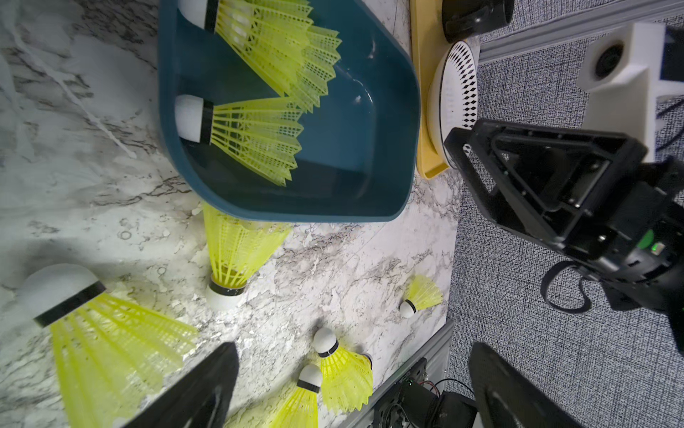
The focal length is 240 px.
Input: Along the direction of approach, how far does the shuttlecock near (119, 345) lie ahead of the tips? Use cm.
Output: 2.0 centimetres
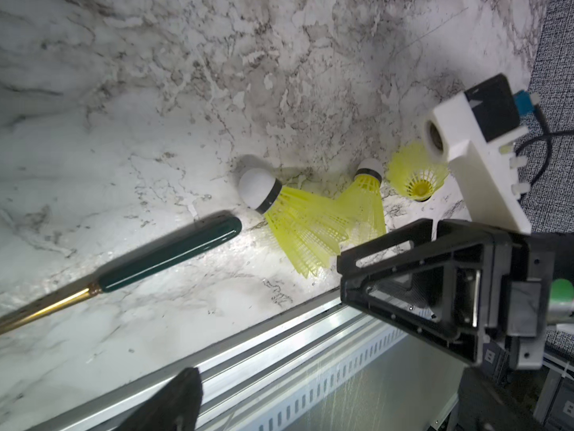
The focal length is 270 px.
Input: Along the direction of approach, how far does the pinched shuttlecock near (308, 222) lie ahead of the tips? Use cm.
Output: 10.5 centimetres
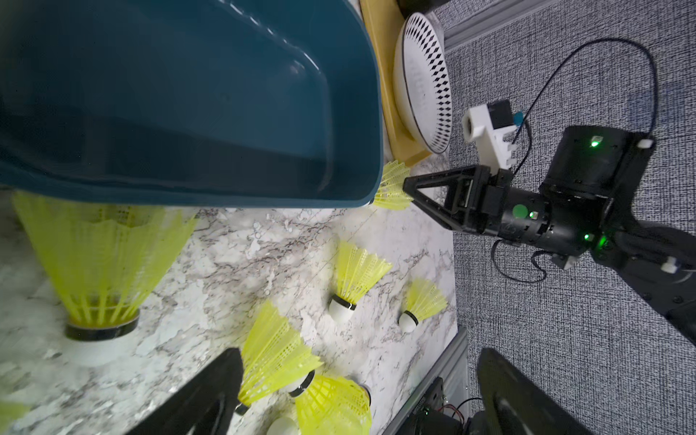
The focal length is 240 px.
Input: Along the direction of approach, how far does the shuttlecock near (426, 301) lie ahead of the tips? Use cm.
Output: 21.6 centimetres
